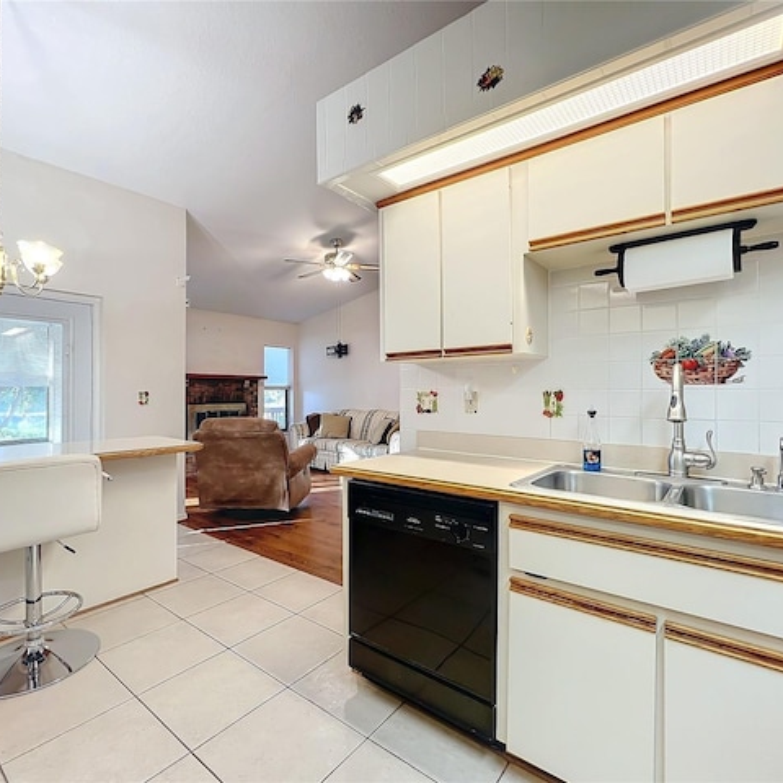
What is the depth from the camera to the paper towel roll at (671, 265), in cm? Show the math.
Edges: (621, 273), (733, 254)
Actual span parallel to the image plane ≈ 39.5 cm
Span in pixels = √((733 − 621)² + (273 − 254)²) = 114 px
Focal length ≈ 440 px
Depth = focal length × actual span ÷ span in pixels = 440 × 39.5 ÷ 114 = 152.5 cm
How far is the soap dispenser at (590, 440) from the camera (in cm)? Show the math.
Edges: (591, 409), (591, 472)
Actual span parallel to the image plane ≈ 26.2 cm
Span in pixels = 472 − 409 = 63 px
Depth = focal length × actual span ÷ span in pixels = 440 × 26.2 ÷ 63 = 183.0 cm
